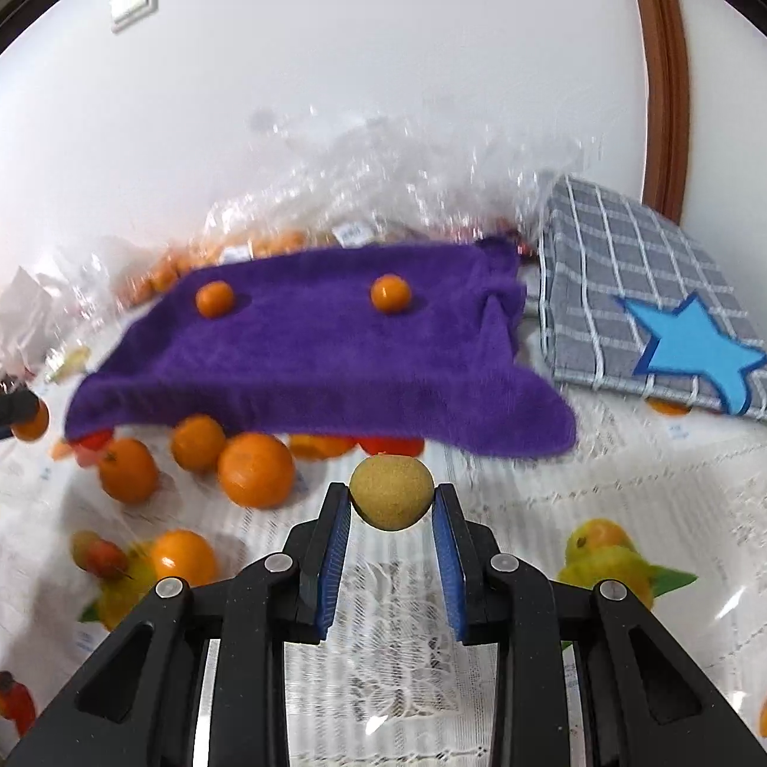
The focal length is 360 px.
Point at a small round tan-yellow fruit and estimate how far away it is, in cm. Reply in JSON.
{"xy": [392, 493], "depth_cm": 11.1}
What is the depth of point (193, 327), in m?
0.330
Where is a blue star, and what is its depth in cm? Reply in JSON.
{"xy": [699, 344], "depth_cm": 21.6}
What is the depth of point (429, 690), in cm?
11.2
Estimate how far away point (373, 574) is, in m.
0.155
